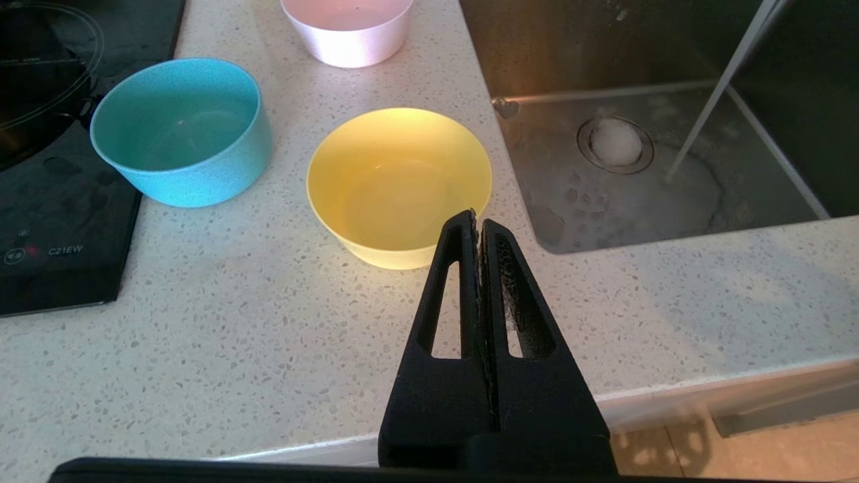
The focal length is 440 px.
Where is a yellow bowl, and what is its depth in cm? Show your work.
Location: (400, 184)
Edge pixels: (337, 239), (458, 122)
Size in the image = sqrt((458 - 337)^2 + (239 - 122)^2) = 168 px
Real size ≈ 12.0 cm
Distance from the camera = focal length * real size / size in the image = 440 * 12.0 / 168 = 31.4 cm
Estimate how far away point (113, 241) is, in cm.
30.6
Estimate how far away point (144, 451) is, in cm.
24.3
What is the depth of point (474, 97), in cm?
38.3
